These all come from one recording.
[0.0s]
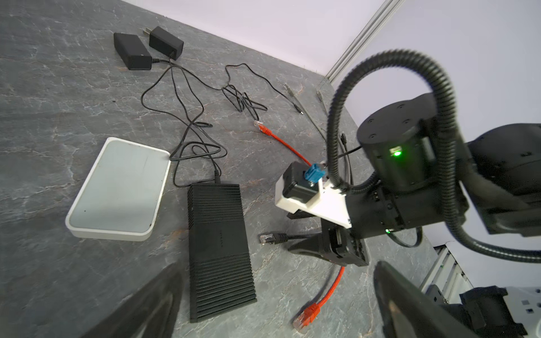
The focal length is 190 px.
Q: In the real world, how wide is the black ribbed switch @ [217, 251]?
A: Around 6.9 cm, I'd say.
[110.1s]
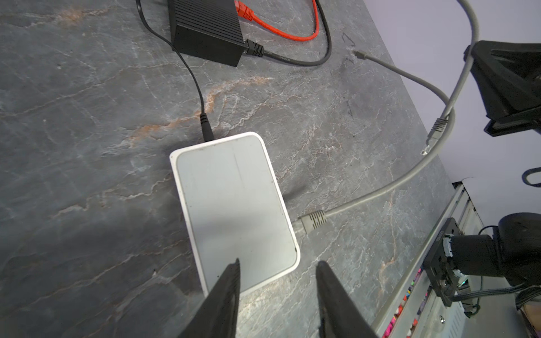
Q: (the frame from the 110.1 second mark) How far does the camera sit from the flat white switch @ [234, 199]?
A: Around 14.5 cm.
